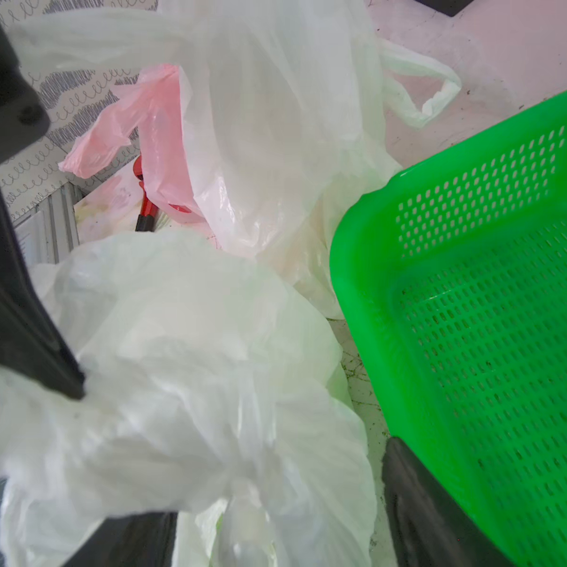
Of the plain white bag at (290, 87) and the green basket at (533, 266), the object located farther from the end-effector's fingertips is the green basket.
The gripper backs away from the pink bag at (146, 107) by moving to the right.
Along the image's vertical axis, the pink bag at (146, 107) is displaced from the green basket at (533, 266) in this direction: up.
toward the pink bag at (146, 107), the camera-relative depth direction for the plain white bag at (290, 87): farther
